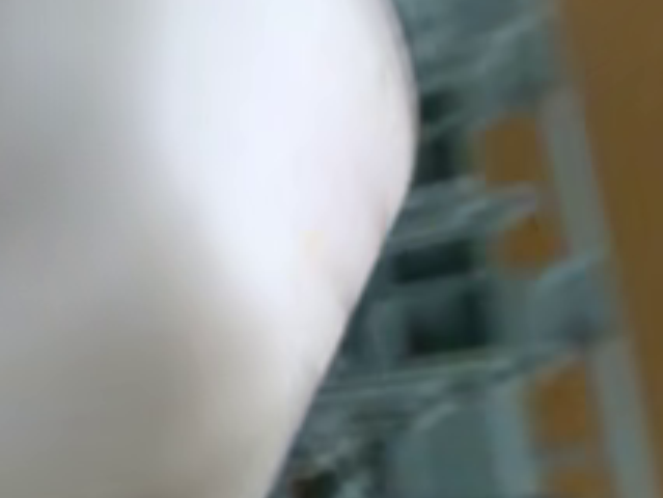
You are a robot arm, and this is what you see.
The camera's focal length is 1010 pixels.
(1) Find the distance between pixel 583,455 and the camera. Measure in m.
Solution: 0.396 m
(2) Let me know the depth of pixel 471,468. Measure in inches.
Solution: 16.0 in
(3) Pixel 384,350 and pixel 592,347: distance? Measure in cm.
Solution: 7.9 cm
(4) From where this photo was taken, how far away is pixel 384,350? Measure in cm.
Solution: 41.9 cm
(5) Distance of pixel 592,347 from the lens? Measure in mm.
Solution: 395 mm
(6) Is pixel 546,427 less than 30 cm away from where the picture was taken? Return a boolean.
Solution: false
